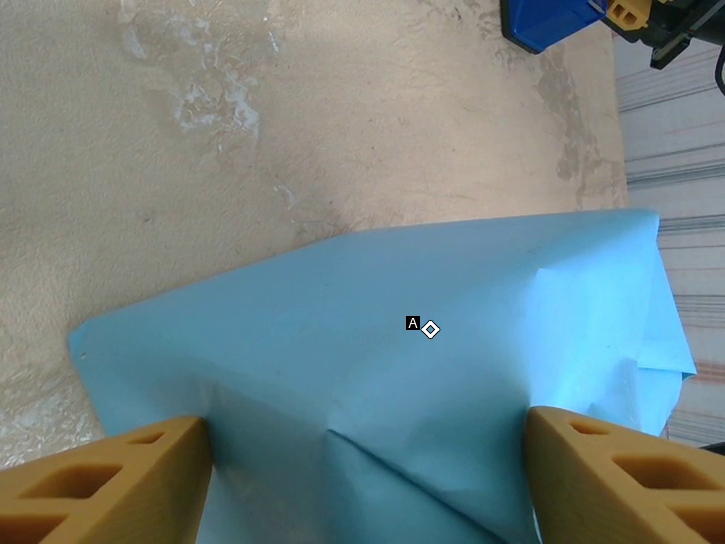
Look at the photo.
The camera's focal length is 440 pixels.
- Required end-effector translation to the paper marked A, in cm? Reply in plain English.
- 1.4 cm right, 2.3 cm up and 0.4 cm forward, relative to the hand.
